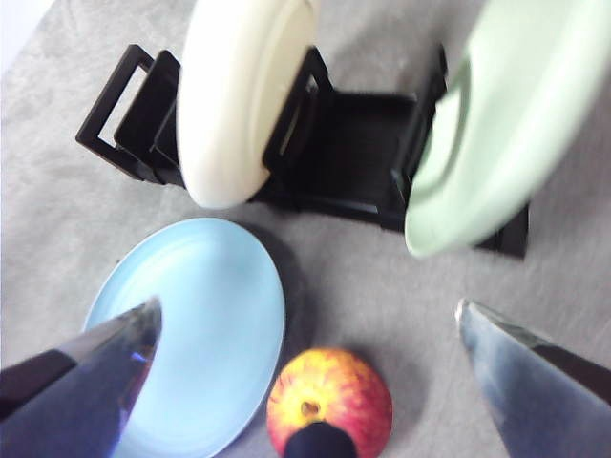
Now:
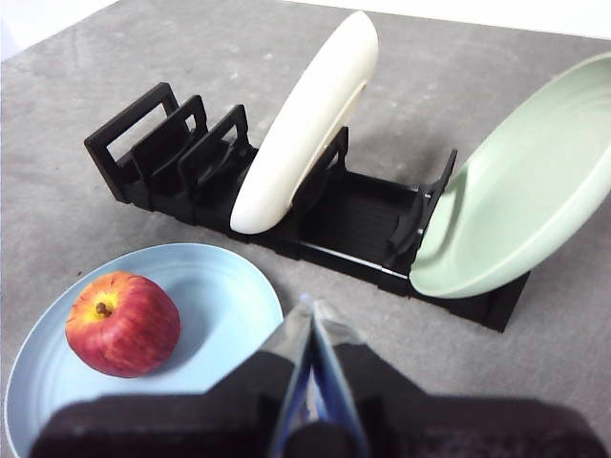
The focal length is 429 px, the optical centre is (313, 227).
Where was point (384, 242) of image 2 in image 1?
[382, 175]
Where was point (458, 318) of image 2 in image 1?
[471, 250]
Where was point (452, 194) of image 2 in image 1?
[456, 93]
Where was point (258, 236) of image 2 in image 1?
[254, 195]
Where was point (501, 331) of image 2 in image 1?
[522, 258]
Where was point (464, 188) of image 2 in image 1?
[469, 83]
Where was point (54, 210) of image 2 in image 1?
[88, 201]
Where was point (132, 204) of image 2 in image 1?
[146, 181]
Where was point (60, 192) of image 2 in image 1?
[89, 181]
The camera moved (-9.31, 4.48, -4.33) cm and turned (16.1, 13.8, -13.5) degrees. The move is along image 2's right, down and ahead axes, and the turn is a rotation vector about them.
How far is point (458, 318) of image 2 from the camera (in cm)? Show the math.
Match in image 1: (471, 250)
Lens distortion: small
With the camera's turn undone = (471, 250) rotated by (-16.1, -13.8, 13.5) degrees = (344, 396)
Parallax in x = 344 − 458 = -114 px
Pixels from centre = 344 − 313 = 31 px
Depth = (focal length × move right − pixels from centre × move ahead) ÷ parallax = (429 × (-9.31) − 31 × (-4.33)) ÷ (-114) = (-3993.99 − (-134.23)) ÷ (-114) = -3859.76 ÷ (-114) = 33.9 cm
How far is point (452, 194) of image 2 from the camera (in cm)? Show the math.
Match in image 1: (456, 93)
Lens distortion: small
With the camera's turn undone = (456, 93) rotated by (-16.1, -13.8, 13.5) degrees = (356, 243)
Parallax in x = 356 − 452 = -96 px
Pixels from centre = 356 − 313 = 43 px
Depth = (focal length × move right − pixels from centre × move ahead) ÷ parallax = (429 × (-9.31) − 43 × (-4.33)) ÷ (-96) = (-3993.99 − (-186.19)) ÷ (-96) = -3807.8 ÷ (-96) = 39.7 cm
